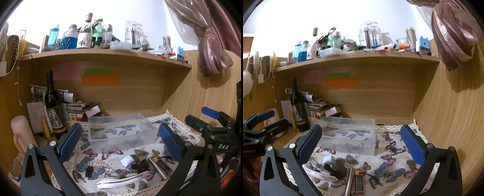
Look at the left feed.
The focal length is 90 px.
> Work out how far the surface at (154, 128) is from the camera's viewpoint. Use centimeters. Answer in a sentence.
I'd estimate 33.9 cm.
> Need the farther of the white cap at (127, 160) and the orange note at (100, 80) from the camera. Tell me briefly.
Farther: the orange note
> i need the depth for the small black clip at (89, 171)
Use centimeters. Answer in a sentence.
The camera is 19.9 cm from the small black clip at (89, 171).
